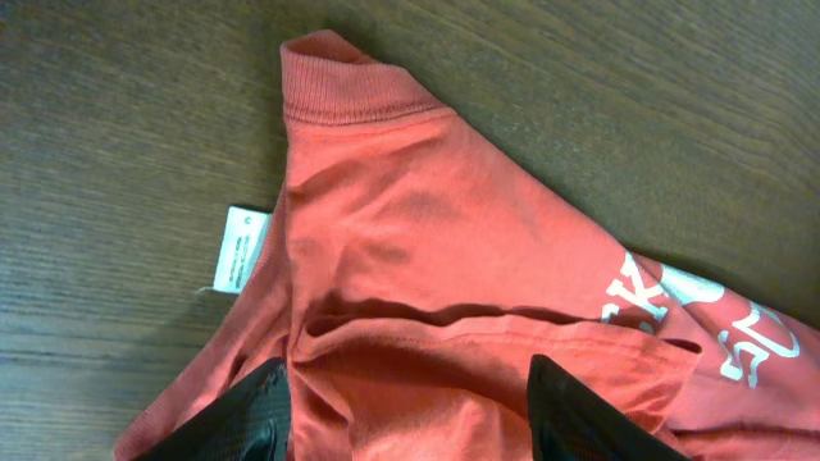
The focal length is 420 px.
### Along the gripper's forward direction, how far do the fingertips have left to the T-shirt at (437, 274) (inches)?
3.0 in

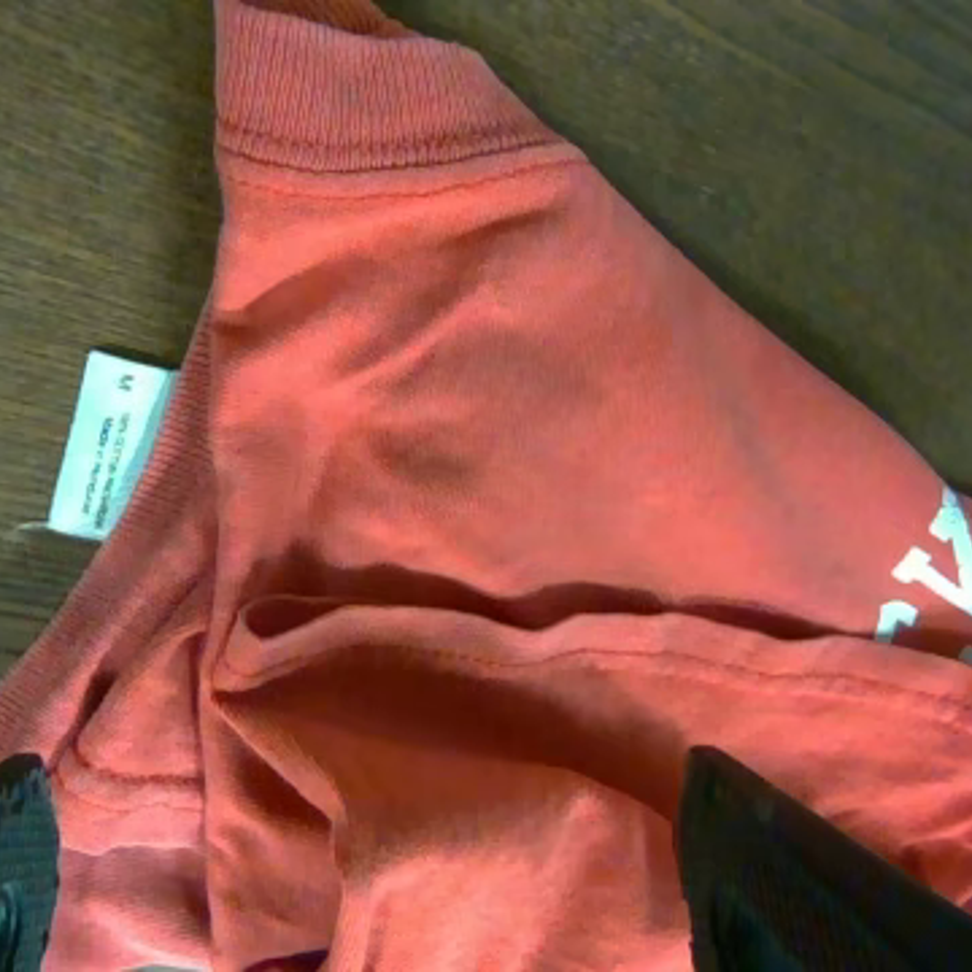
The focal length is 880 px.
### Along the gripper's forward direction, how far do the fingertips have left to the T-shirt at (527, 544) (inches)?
2.9 in

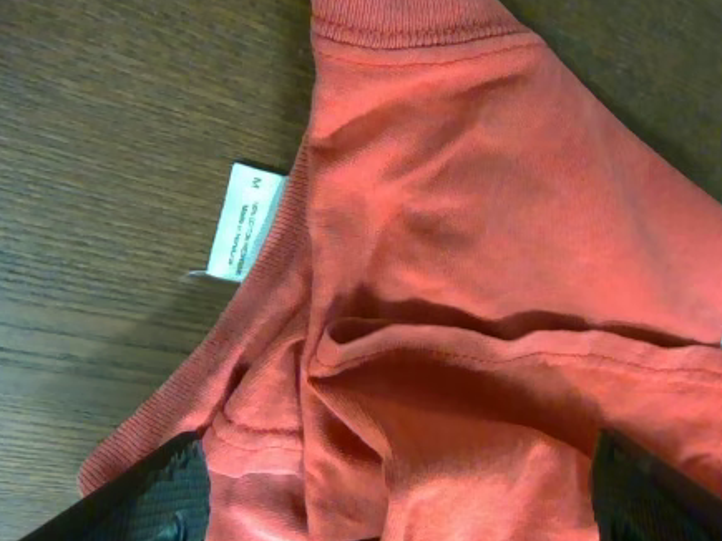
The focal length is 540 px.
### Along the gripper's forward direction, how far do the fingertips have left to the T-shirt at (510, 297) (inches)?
2.9 in

